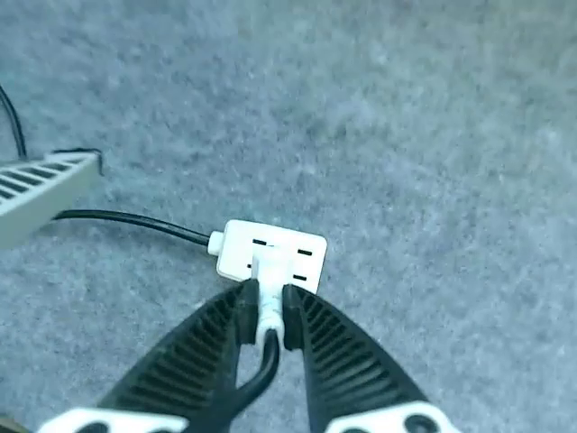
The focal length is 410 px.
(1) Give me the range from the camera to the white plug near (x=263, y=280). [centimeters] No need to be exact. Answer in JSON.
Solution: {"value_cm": 14}
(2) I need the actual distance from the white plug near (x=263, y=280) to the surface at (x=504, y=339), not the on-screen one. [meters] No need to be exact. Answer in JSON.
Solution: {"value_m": 0.13}
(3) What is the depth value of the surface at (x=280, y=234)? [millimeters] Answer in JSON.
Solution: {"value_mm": 187}
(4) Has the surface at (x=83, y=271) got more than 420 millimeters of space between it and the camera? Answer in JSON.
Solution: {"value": false}
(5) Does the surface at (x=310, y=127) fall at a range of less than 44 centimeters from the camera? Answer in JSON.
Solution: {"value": true}
